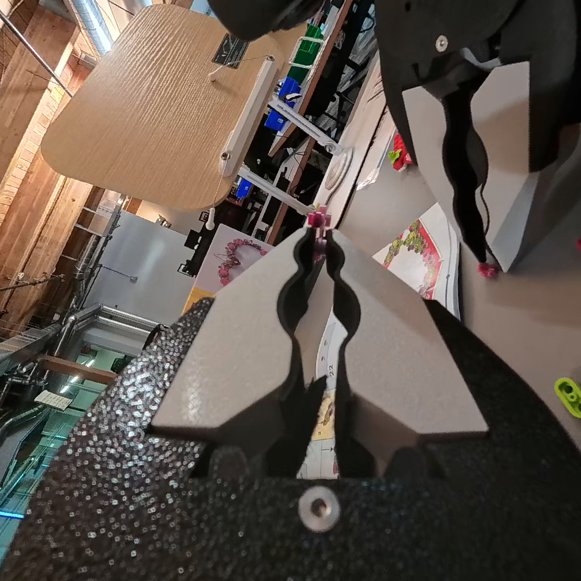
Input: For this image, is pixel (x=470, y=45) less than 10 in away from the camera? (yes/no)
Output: yes
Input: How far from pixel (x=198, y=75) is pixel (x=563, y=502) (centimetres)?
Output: approximately 58.9 cm
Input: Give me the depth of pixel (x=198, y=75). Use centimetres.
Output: approximately 49.7 cm
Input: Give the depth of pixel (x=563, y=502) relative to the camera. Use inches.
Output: approximately 2.1 in
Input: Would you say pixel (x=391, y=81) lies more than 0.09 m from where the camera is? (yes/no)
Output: yes
